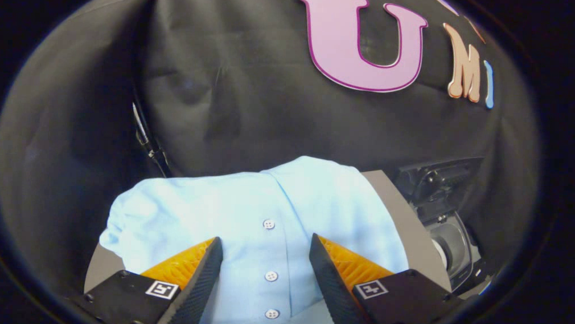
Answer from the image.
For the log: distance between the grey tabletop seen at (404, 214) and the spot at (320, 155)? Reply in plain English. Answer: Around 0.294 m, point to point.
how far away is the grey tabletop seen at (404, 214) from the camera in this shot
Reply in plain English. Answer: Looks like 0.172 m.
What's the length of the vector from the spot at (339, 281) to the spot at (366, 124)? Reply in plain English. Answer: Around 0.397 m, point to point.
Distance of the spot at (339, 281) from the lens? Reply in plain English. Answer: Estimated at 0.078 m.
